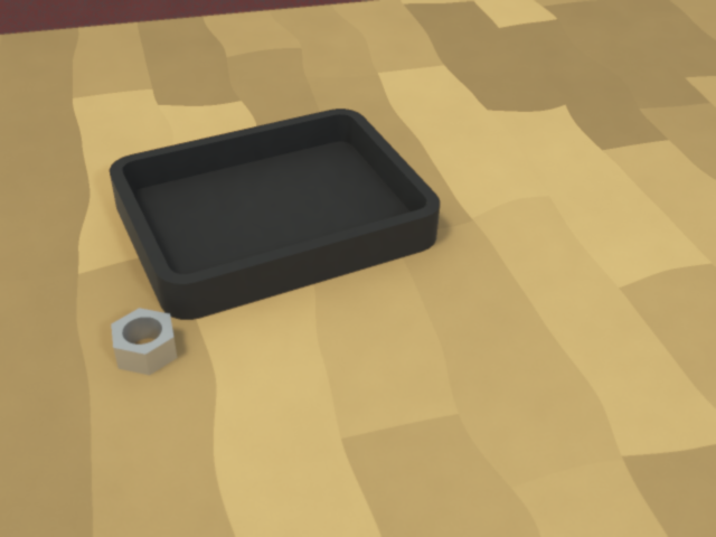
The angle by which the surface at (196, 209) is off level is 0°.
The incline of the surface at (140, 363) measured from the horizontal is 90°.
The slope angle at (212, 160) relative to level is 90°.
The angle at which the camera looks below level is 41°.
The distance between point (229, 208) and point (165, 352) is 8 centimetres.
